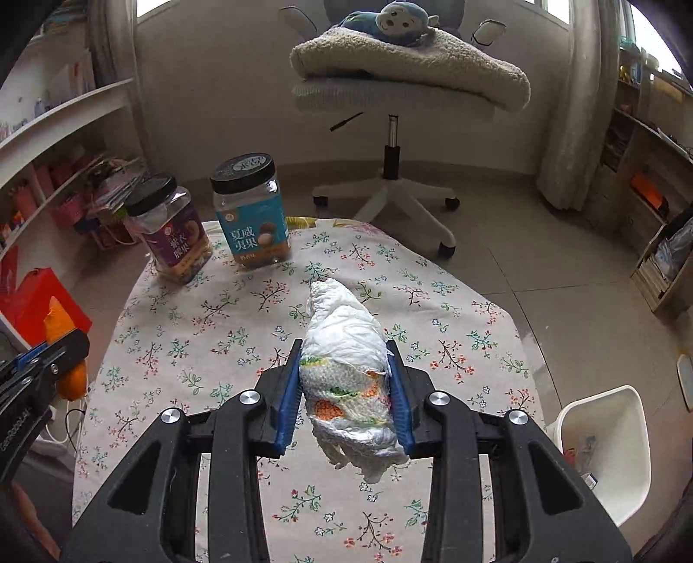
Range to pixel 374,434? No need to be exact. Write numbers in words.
Eighty-three millimetres
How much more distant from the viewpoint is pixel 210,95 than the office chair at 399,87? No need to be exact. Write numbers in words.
Four hundred eleven millimetres
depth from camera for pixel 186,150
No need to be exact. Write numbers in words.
One thousand sixteen millimetres
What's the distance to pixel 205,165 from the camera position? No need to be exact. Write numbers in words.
One thousand ninety-eight millimetres
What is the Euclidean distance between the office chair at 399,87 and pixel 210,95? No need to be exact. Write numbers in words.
Nine hundred twenty-five millimetres
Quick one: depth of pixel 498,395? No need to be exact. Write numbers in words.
Two hundred fifty-three millimetres
